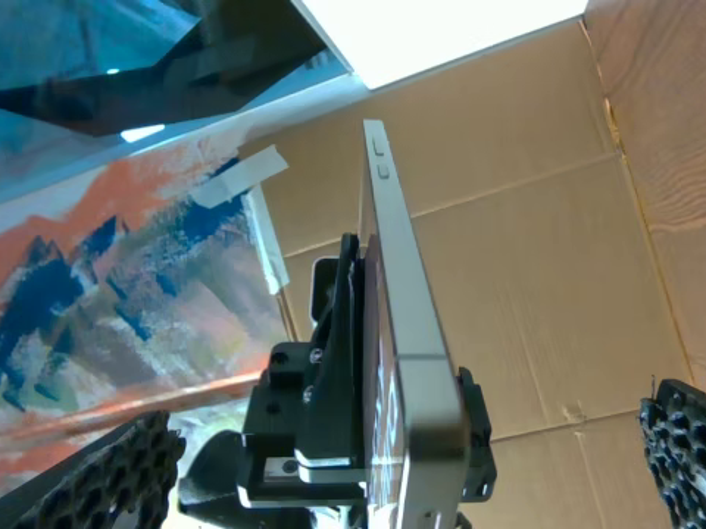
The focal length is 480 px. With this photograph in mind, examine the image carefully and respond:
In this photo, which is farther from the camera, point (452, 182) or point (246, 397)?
point (246, 397)

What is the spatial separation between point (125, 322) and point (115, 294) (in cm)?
6.0

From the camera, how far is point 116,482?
0.276 feet

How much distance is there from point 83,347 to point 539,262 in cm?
90.1

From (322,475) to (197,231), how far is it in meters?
0.818

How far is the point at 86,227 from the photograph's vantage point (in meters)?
1.008

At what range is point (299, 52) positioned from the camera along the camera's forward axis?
836mm

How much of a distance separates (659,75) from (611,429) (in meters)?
0.512

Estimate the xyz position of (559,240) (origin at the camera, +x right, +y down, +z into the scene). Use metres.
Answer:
(0.324, -0.038, 0.721)

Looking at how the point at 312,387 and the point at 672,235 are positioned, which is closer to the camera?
the point at 312,387

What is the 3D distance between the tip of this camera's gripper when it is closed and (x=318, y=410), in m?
0.086

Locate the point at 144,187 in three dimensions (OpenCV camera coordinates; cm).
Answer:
(-40.2, -15.1, 96.3)

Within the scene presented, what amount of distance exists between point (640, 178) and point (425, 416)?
0.721 metres

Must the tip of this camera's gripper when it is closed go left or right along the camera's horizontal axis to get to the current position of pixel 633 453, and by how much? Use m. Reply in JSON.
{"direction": "right", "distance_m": 0.044}

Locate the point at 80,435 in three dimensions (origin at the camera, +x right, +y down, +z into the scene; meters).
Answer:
(-0.554, 0.350, 1.021)

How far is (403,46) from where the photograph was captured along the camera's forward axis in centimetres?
70.9

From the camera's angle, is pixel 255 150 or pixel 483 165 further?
pixel 255 150

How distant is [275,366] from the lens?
0.217 m

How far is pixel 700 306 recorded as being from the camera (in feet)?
1.827

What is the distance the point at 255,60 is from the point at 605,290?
70.5 cm

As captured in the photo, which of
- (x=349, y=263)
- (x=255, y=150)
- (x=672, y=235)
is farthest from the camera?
(x=255, y=150)

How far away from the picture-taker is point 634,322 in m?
0.689

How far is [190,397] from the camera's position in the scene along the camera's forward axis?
3.093 ft

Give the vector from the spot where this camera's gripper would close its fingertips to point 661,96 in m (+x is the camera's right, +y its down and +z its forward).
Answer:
(0.340, -0.225, 0.412)

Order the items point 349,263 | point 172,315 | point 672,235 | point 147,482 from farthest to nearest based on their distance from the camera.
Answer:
point 172,315 → point 672,235 → point 349,263 → point 147,482

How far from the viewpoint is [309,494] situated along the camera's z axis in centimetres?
18.0

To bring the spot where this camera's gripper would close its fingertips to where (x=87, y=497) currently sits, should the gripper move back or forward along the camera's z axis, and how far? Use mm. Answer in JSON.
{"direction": "back", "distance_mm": 18}
